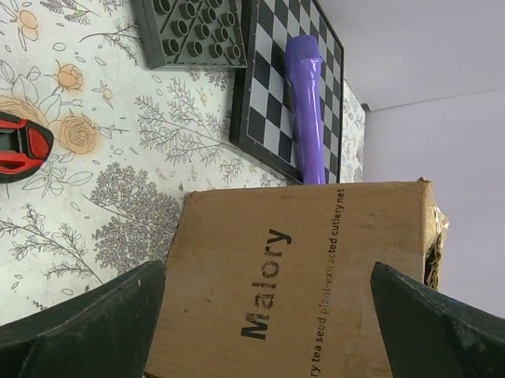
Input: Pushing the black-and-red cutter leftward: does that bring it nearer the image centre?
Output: No.
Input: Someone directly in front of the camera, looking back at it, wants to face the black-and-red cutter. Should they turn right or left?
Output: Right.
